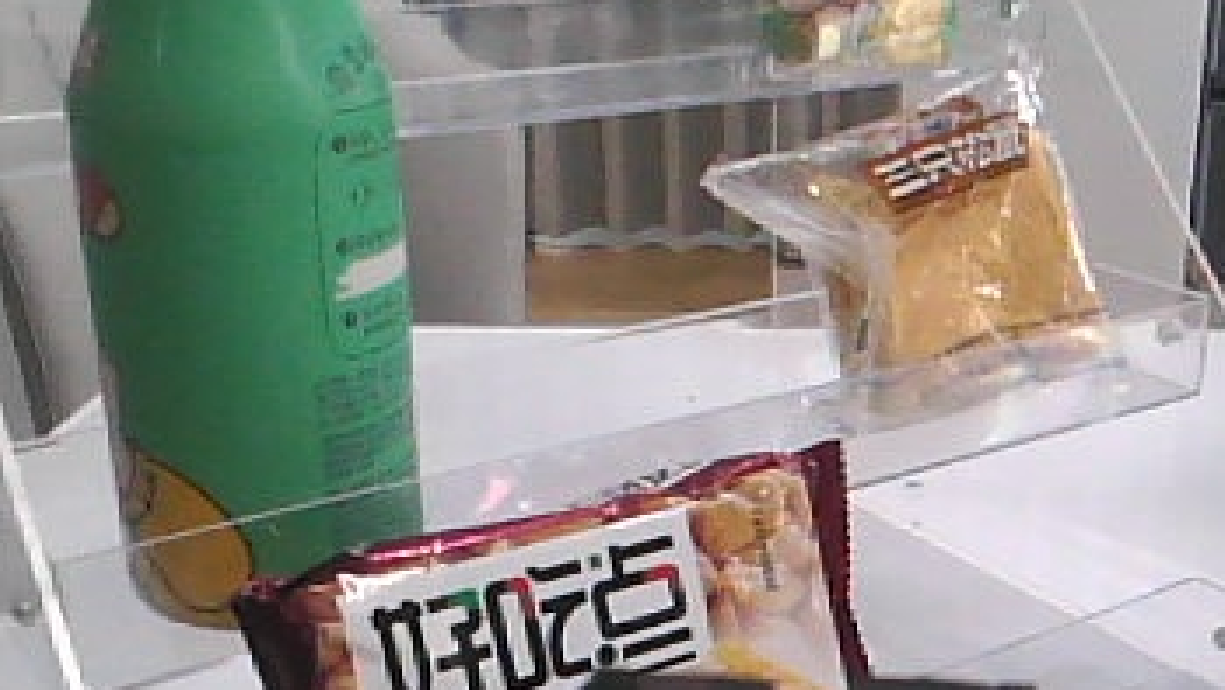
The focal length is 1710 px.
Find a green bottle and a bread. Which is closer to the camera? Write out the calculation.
Green bottle: pixel (236, 176), depth ≈ 34.2 cm
Bread: pixel (960, 250), depth ≈ 48.9 cm
Comparison: 34.2 < 48.9
Closer: green bottle
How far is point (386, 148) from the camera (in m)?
0.365
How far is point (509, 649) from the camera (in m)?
0.353
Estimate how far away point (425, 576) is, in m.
0.346
